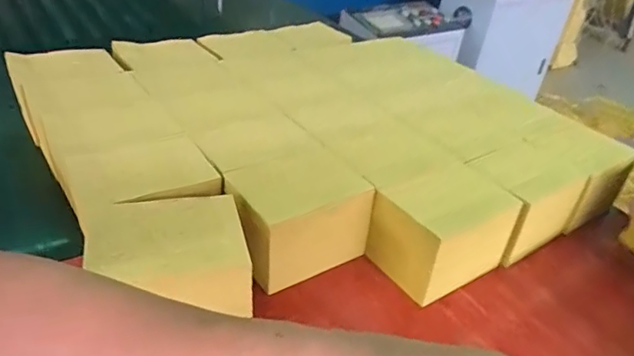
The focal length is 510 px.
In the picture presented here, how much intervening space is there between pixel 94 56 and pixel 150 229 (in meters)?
0.48

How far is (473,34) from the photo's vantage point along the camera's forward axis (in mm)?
2393

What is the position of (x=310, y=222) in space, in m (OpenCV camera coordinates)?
(-0.008, 0.056, 0.639)

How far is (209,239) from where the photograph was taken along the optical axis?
54.0 cm

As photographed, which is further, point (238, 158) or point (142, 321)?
point (238, 158)

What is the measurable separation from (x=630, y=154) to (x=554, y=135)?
125 mm

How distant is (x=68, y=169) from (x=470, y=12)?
2.22 meters

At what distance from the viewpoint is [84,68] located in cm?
86.5

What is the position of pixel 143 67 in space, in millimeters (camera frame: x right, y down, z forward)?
(-303, -194, 884)

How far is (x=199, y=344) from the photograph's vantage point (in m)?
0.23

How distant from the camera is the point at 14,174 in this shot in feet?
2.87

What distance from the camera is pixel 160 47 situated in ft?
3.15

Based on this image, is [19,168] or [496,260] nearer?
[496,260]

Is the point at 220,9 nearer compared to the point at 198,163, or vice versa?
the point at 198,163

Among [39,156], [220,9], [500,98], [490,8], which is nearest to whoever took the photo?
[39,156]

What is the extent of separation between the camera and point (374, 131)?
2.727 feet

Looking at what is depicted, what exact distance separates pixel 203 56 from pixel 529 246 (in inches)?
25.71

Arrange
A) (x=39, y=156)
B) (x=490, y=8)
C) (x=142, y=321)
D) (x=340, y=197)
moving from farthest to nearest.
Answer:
(x=490, y=8)
(x=39, y=156)
(x=340, y=197)
(x=142, y=321)

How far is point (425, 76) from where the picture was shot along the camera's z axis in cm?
95.8

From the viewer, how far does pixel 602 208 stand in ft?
2.88

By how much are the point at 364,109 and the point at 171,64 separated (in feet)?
1.14

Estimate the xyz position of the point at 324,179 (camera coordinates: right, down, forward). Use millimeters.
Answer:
(10, 2, 669)

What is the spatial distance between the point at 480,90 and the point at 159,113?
58.9cm
